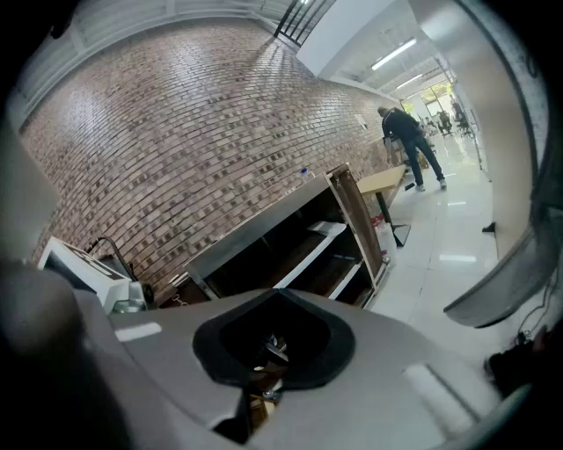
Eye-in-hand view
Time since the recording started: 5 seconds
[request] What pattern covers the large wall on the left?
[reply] a brick pattern
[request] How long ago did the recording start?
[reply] 5 seconds
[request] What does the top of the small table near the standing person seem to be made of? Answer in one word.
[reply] wood
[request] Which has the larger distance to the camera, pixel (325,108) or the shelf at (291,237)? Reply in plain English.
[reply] Out of pixel (325,108) and the shelf at (291,237), the one further from the camera is pixel (325,108).
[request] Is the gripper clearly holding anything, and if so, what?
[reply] No, the gripper isn't clearly holding anything.
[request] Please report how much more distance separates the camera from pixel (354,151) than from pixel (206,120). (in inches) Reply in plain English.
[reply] The range offset of pixel (354,151) beyond pixel (206,120) is 30.0 inches.
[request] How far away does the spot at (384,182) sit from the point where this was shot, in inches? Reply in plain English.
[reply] The distance between the lens and the spot at (384,182) is 39.9 inches.
